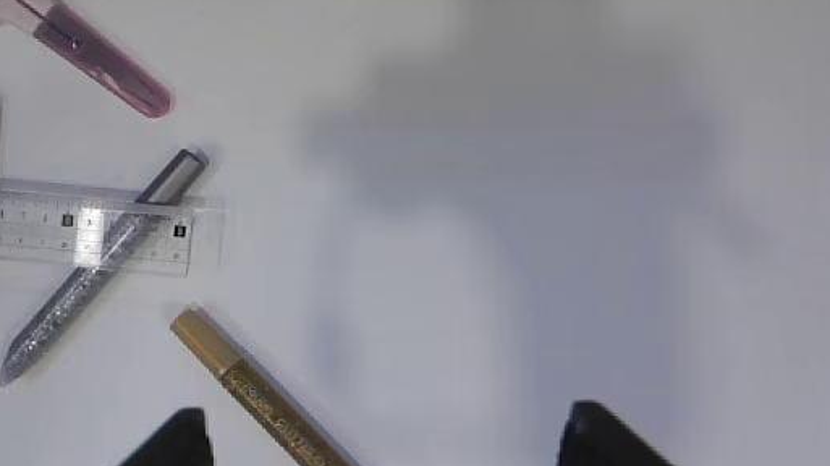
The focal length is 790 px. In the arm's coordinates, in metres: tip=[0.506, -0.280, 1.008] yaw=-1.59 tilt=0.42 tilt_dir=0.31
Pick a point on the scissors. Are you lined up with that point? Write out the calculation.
Scissors: pixel (26, 7)
Where the gripper would land: (443, 306)
Gap right in the image ≈ -0.191 m
Gap up in the image ≈ 0.134 m
Image right, in the arm's axes = (cos(yaw), sin(yaw)) = (cos(-1.59), sin(-1.59)) = (-0.019, -1.000)
Image up, in the arm's axes = (-sin(yaw), cos(yaw)) = (1.000, -0.019)
Move = gap right × image right + gap up × image up = -0.191 × (-0.019, -1.000) + 0.134 × (1.000, -0.019) = (0.138, 0.188) m
Target = tip + move = (0.506, -0.280) + (0.138, 0.188) = (0.644, -0.092) m
Distance to move = √(0.138² + 0.188²) = 0.233 m
Lined up (within 0.02 m)? 0.233 ≥ 0.02, so no
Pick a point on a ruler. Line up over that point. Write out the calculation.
Ruler: pixel (38, 222)
Where the gripper would land: (443, 306)
Gap right in the image ≈ -0.175 m
Gap up in the image ≈ 0.037 m
Image right, in the arm's axes = (cos(yaw), sin(yaw)) = (cos(-1.59), sin(-1.59)) = (-0.019, -1.000)
Image up, in the arm's axes = (-sin(yaw), cos(yaw)) = (1.000, -0.019)
Move = gap right × image right + gap up × image up = -0.175 × (-0.019, -1.000) + 0.037 × (1.000, -0.019) = (0.040, 0.174) m
Target = tip + move = (0.506, -0.280) + (0.040, 0.174) = (0.546, -0.106) m
Distance to move = √(0.040² + 0.174²) = 0.179 m
Lined up to begin with (within 0.02 m)? 0.179 ≥ 0.02, so no
